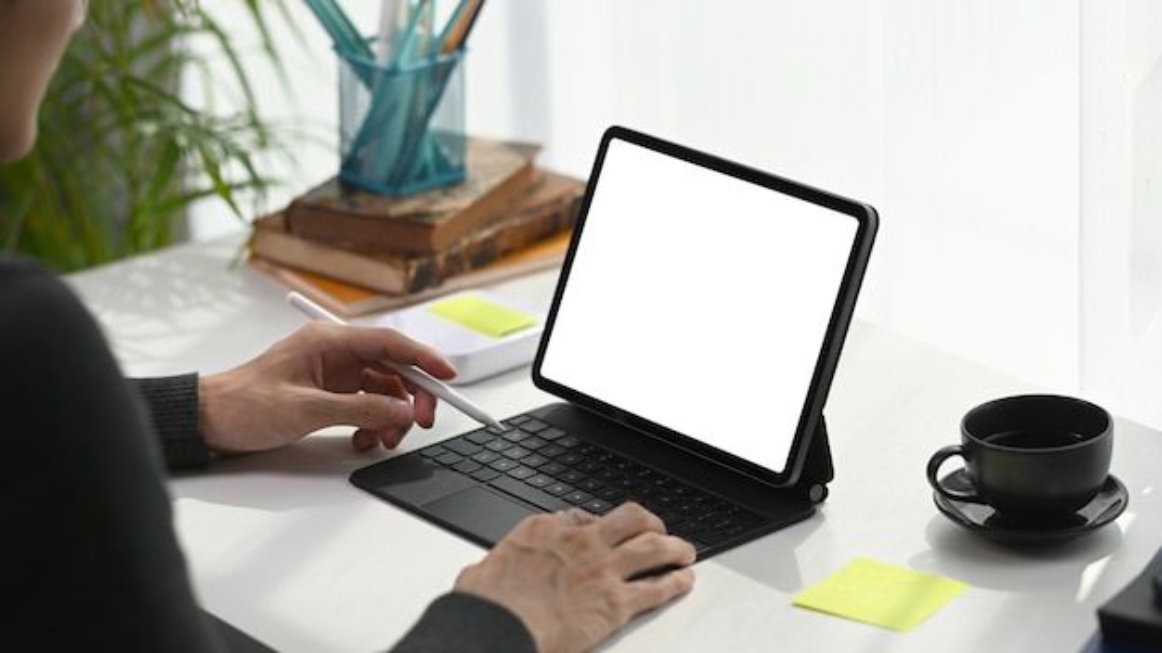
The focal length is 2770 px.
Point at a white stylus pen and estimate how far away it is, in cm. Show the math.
Position in the image: (403, 368)
Edges: (286, 295), (503, 429)
Span in pixels = √((503 − 286)² + (429 − 295)²) = 255 px
Actual span ≈ 17.0 cm
Depth = focal length × actual span / span in pixels = 2770 × 17.0 / 255 = 184.7 cm
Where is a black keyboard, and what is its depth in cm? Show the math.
Position in the image: (587, 479)
Edges: (424, 449), (761, 524)
Span in pixels = √((761 − 424)² + (524 − 449)²) = 345 px
Actual span ≈ 22.1 cm
Depth = focal length × actual span / span in pixels = 2770 × 22.1 / 345 = 177.4 cm
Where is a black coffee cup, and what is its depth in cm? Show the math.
Position in the image: (1031, 457)
Edges: (929, 472), (1112, 446)
Span in pixels = √((1112 − 929)² + (472 − 446)²) = 185 px
Actual span ≈ 11.0 cm
Depth = focal length × actual span / span in pixels = 2770 × 11.0 / 185 = 164.7 cm
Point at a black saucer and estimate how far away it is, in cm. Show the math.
Position in the image: (1032, 533)
Edges: (940, 511), (1118, 514)
Span in pixels = √((1118 − 940)² + (514 − 511)²) = 178 px
Actual span ≈ 10.7 cm
Depth = focal length × actual span / span in pixels = 2770 × 10.7 / 178 = 166.5 cm
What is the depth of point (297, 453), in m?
1.843
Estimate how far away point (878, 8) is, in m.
2.260
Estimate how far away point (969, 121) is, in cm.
218.4
